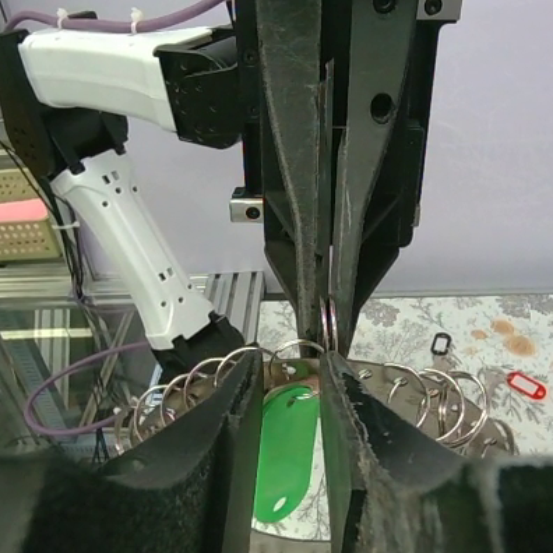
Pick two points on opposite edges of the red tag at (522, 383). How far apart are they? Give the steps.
True span ~ 4.8 cm
Edge pixels: (509, 376), (545, 396)
Span in the image = sqrt((545 - 509)**2 + (396 - 376)**2) = 41 px
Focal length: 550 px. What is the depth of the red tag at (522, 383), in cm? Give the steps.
Distance from the camera = focal length * true span / span in the image = 550 * 4.8 / 41 = 64.4 cm
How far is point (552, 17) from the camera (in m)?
0.65
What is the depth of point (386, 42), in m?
0.17
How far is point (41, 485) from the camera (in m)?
0.03
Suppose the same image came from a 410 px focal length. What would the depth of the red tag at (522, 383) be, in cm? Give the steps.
Distance from the camera = focal length * true span / span in the image = 410 * 4.8 / 41 = 48.0 cm
